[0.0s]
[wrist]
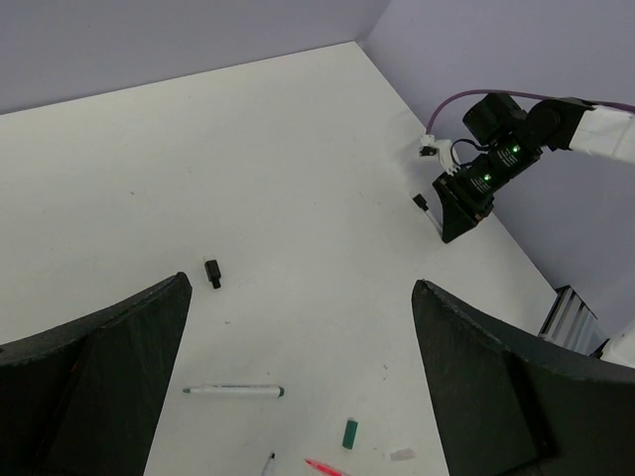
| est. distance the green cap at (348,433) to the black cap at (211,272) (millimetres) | 255 |
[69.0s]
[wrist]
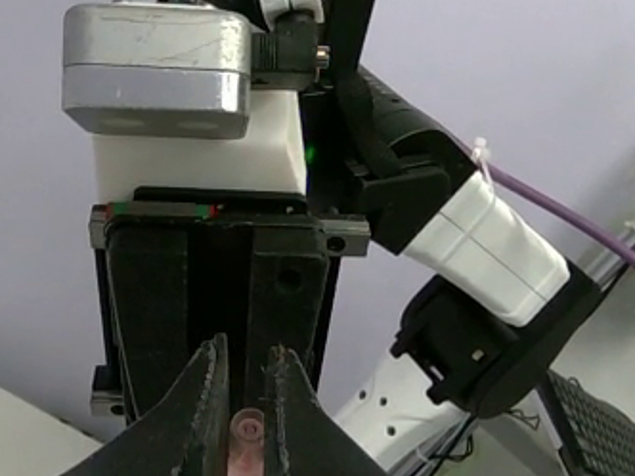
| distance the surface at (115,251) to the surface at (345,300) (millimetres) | 662 |
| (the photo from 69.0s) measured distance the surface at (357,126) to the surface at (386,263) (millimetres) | 542 |
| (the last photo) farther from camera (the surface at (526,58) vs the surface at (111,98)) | surface at (526,58) |
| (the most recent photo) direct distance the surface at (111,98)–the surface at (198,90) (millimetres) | 19 |
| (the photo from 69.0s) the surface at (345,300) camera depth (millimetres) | 848 |
